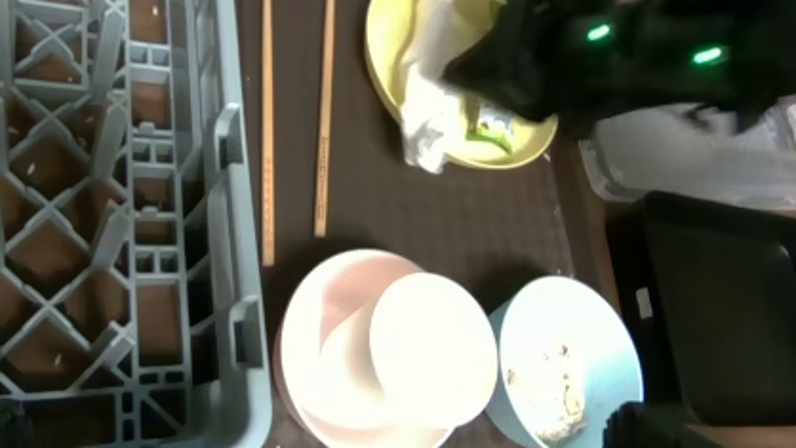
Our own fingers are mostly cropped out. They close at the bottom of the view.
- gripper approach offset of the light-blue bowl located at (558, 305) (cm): 29.5
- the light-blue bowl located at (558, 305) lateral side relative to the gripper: right
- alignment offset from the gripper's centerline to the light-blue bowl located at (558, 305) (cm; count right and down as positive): 17.5, 17.6
